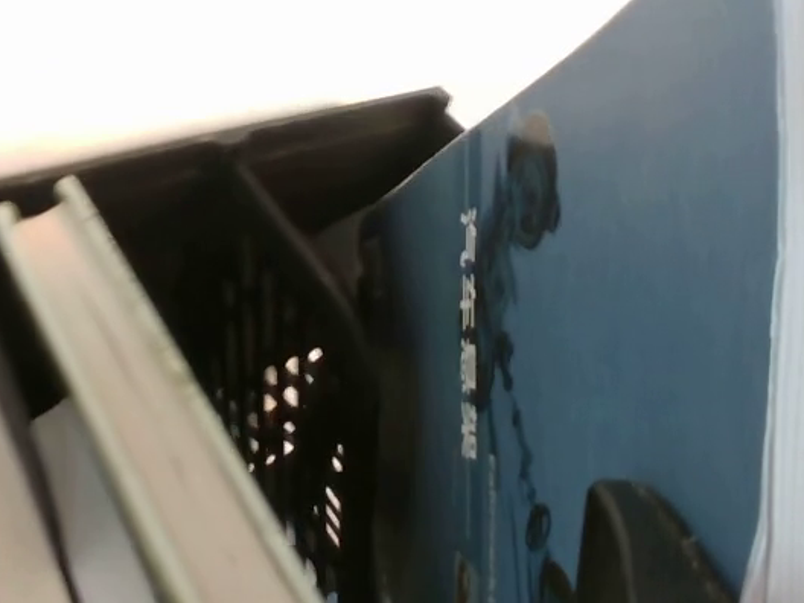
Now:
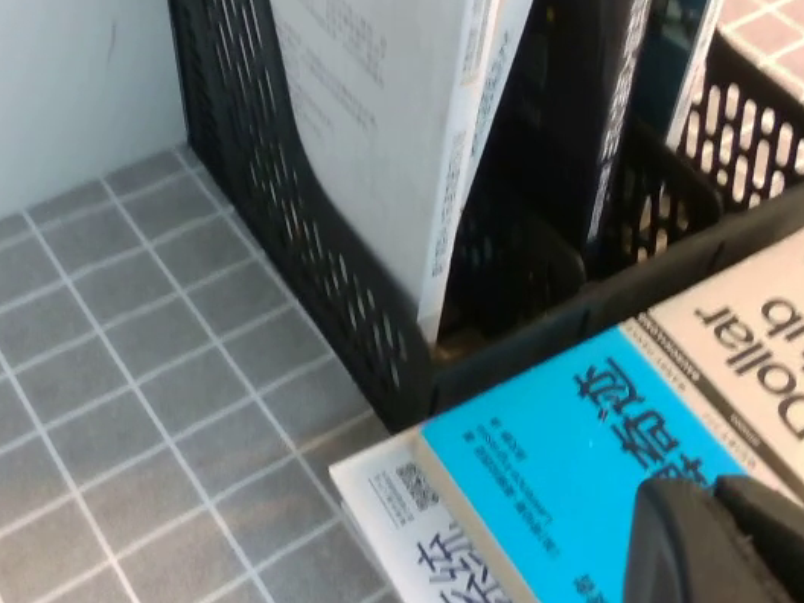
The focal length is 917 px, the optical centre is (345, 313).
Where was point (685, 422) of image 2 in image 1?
out of view
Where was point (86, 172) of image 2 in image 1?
out of view
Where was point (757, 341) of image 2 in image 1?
out of view
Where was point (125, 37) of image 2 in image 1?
out of view
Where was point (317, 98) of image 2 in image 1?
out of view
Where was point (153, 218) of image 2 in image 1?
out of view
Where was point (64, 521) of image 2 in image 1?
out of view
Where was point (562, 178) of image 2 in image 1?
out of view
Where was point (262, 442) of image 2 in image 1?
out of view
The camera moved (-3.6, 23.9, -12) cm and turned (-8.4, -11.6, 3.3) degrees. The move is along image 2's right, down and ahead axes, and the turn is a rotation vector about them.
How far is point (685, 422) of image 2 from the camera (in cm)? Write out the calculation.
Match in image 1: out of view, so can't triangulate
Depth by eye ≈ 39.8 cm
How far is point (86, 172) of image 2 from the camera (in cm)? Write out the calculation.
Match in image 1: out of view, so can't triangulate
Depth by eye ≈ 56.0 cm
